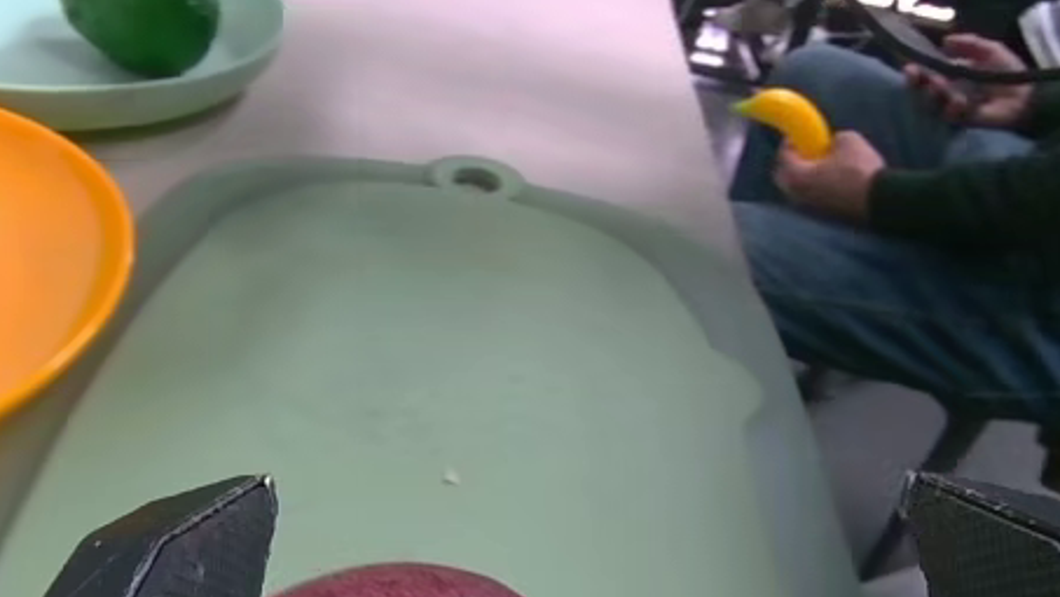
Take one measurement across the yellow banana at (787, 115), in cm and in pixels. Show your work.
Real size ≈ 8.5 cm
Opposite edges: (757, 95), (829, 144)
Apparent size = √((829 - 757)² + (144 - 95)²) = 87 px
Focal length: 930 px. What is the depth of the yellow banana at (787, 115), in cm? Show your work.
Distance from the camera = focal length · real size / apparent size = 930 · 8.5 / 87 = 90.9 cm
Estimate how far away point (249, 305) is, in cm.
26.7
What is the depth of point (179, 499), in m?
0.087
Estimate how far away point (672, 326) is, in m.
0.303
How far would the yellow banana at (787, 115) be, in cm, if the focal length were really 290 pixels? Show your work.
Distance from the camera = focal length · real size / apparent size = 290 · 8.5 / 87 = 28.3 cm
